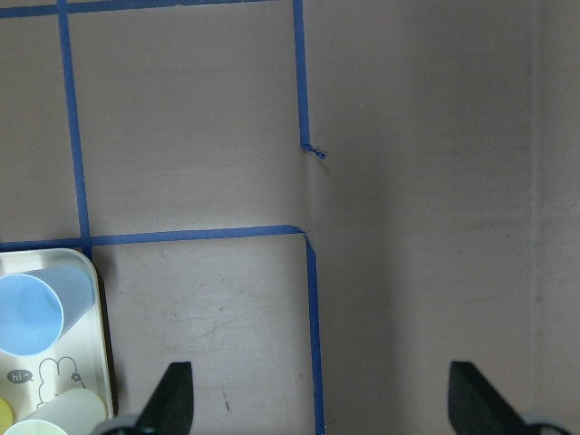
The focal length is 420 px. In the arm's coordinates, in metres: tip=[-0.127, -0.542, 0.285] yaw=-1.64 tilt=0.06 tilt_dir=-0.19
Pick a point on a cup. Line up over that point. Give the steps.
Cup: at (43, 301)
Going straight down, the gripper lands at: (304, 259)
Error right in the image ≈ -0.280 m
Error up in the image ≈ -0.037 m
Image right, in the arm's axes = (cos(yaw), sin(yaw)) = (cos(-1.64), sin(-1.64)) = (-0.069, -0.998)
Image up, in the arm's axes = (-sin(yaw), cos(yaw)) = (0.998, -0.069)
Move = error right × image right + error up × image up = -0.280 × (-0.069, -0.998) + (-0.037) × (0.998, -0.069) = (-0.018, 0.282) m
Goal = tip + move = (-0.127, -0.542) + (-0.018, 0.282) = (-0.145, -0.260) m
Distance to move = √((-0.018)² + 0.282²) = 0.283 m
Already lined up (within 0.02 m)? 0.283 ≥ 0.02, so no
